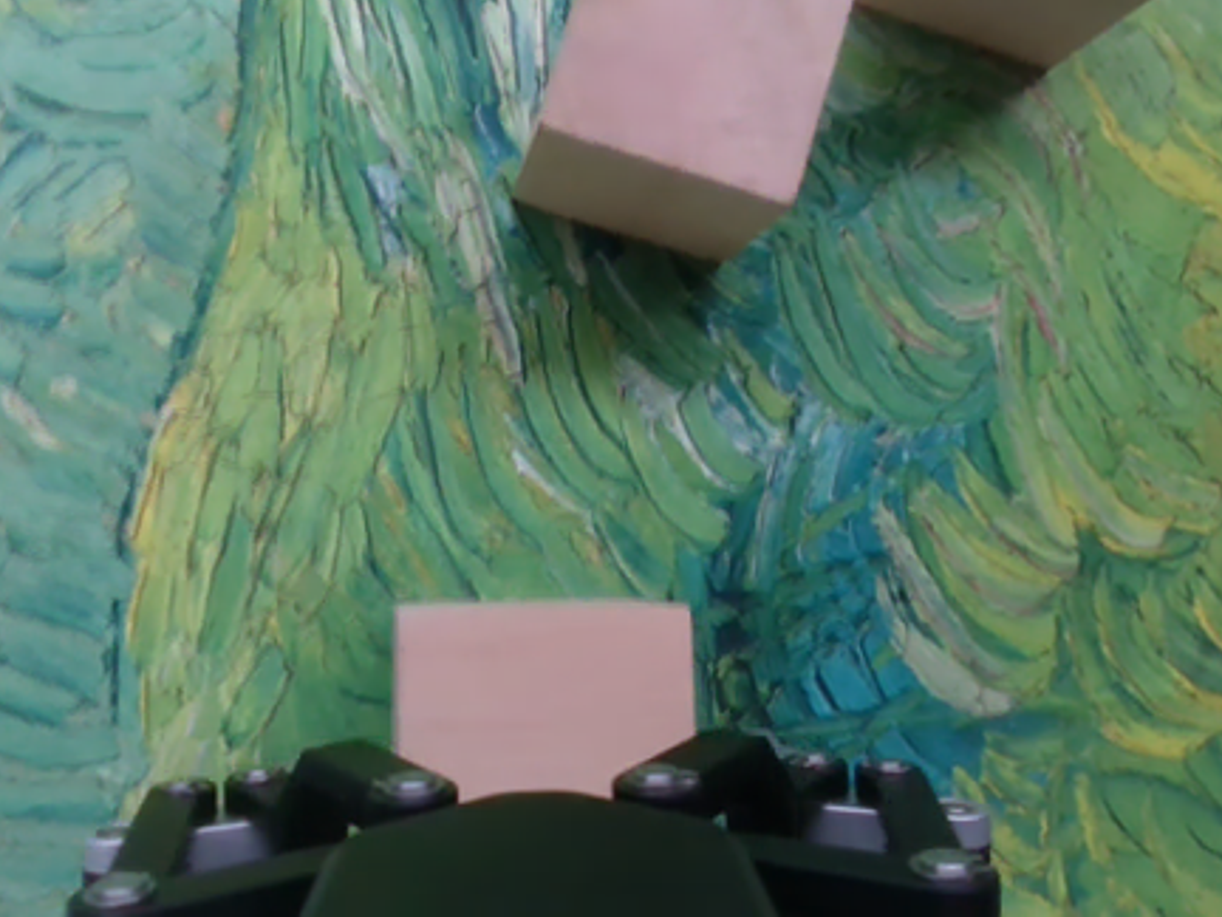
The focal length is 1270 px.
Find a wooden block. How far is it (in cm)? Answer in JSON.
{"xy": [544, 686], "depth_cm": 25.8}
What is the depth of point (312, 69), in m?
0.322
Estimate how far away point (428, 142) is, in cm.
32.4
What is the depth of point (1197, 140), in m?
0.358
